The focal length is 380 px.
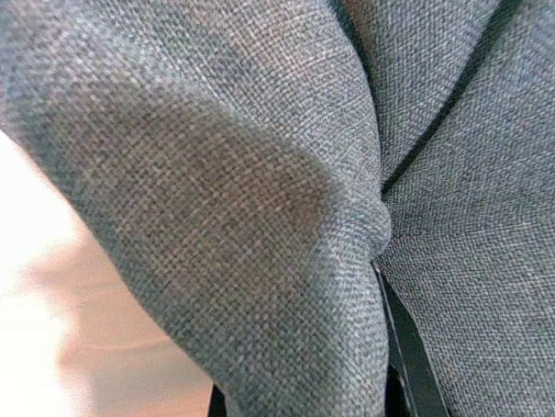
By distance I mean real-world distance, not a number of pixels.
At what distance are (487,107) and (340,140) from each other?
0.032 metres

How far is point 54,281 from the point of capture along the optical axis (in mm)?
150

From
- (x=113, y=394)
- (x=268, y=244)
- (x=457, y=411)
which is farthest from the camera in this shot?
(x=113, y=394)

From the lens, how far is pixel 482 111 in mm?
73

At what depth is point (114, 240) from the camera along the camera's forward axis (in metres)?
0.061

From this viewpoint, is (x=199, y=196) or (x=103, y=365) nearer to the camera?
(x=199, y=196)

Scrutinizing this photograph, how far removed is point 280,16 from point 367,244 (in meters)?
0.041

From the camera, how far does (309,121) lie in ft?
0.207

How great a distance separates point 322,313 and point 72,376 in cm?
13.3

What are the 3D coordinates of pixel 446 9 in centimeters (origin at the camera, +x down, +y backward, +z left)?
(-3.5, -6.5, -3.0)

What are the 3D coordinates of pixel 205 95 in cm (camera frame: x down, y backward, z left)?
(-1.9, -6.1, 1.2)

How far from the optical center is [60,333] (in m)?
0.149

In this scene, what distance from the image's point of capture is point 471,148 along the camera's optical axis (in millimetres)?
77

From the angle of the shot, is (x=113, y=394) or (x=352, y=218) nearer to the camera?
(x=352, y=218)

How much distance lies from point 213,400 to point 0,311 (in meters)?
0.132

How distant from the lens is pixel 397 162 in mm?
83

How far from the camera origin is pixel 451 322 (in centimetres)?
8.4

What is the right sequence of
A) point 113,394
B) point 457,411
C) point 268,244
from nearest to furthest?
point 268,244 < point 457,411 < point 113,394

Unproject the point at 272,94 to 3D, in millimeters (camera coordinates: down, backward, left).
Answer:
(-19, -63, 1)

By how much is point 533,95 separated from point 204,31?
0.062 m

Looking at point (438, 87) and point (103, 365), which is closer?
point (438, 87)

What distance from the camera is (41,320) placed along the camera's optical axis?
0.490 feet
